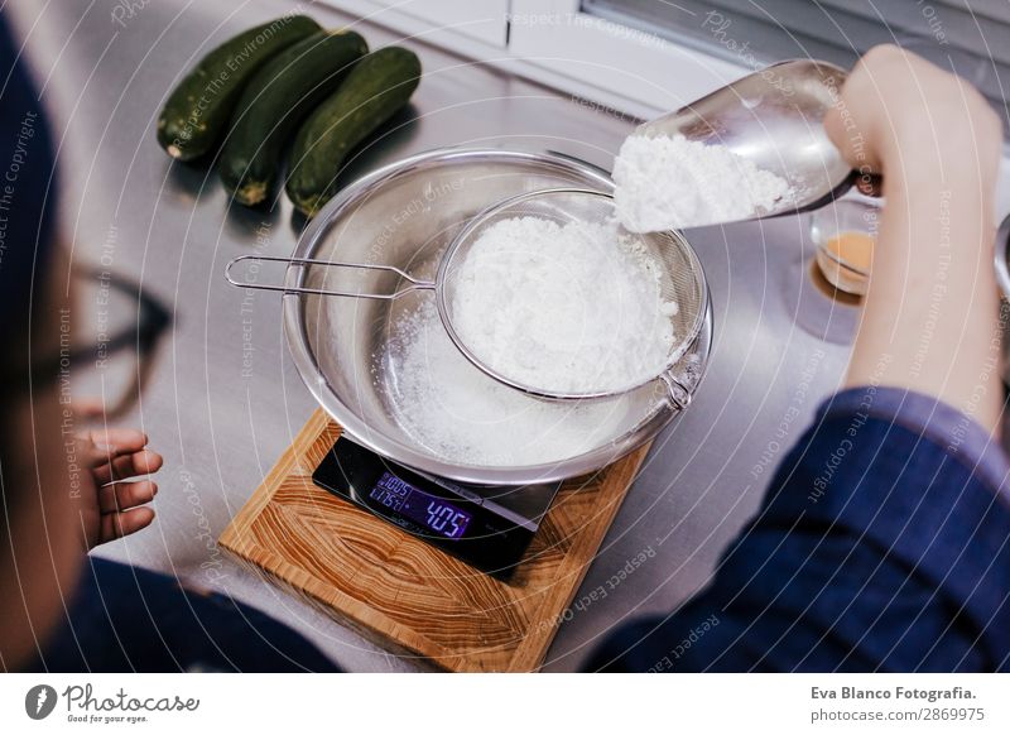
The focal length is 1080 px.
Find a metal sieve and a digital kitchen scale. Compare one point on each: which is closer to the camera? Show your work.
Metal sieve: at (558, 211), depth ~ 86.7 cm
Digital kitchen scale: at (441, 505), depth ~ 77.6 cm
Compare the depths: 77.6 < 86.7
Answer: digital kitchen scale
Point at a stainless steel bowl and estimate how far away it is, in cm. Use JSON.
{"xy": [415, 244], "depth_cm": 88.0}
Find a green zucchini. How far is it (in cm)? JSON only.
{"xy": [282, 109], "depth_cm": 92.6}
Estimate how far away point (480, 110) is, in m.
1.021
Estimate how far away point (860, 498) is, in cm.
76.3
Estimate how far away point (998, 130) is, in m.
0.867
